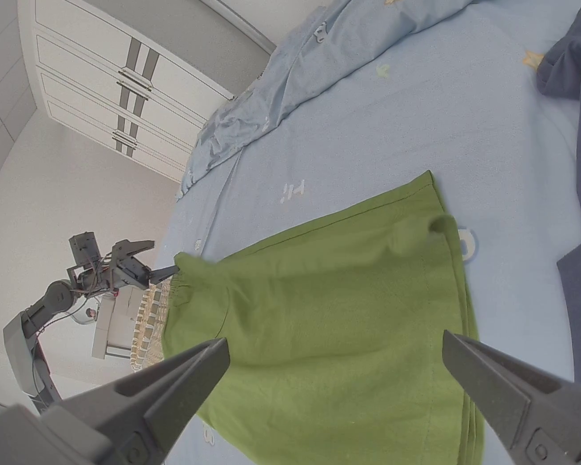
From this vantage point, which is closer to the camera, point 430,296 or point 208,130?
point 430,296

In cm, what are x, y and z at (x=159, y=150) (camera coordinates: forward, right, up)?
(185.4, -116.9, 69.9)

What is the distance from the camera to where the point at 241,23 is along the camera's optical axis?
112.4 centimetres

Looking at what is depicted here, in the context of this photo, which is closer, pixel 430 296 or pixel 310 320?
pixel 430 296

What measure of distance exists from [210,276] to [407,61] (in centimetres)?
44.9

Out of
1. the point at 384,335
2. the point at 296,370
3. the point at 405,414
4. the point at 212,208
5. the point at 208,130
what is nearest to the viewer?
the point at 405,414

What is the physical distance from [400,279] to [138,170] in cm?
293.4

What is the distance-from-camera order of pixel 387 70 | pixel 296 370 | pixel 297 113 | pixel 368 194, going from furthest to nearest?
pixel 297 113
pixel 387 70
pixel 368 194
pixel 296 370

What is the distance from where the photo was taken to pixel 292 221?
0.31 m

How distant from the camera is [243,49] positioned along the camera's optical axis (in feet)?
3.88

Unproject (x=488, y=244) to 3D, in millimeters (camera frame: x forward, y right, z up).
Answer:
(120, 133, -9)

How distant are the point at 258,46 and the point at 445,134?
159.4cm

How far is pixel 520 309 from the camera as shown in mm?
92

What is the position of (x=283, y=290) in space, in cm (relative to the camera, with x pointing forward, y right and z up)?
(25.1, -0.8, -6.4)

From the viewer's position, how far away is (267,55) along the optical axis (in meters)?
1.29

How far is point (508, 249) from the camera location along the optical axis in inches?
4.27

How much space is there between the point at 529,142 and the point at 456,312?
14.1 centimetres

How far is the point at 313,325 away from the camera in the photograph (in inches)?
8.10

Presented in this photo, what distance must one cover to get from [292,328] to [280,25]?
160.9 cm

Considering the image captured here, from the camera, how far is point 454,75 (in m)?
0.18

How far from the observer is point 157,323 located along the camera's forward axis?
1.549 ft

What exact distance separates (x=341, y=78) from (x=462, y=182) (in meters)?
0.33

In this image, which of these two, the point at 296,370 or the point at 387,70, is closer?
the point at 296,370
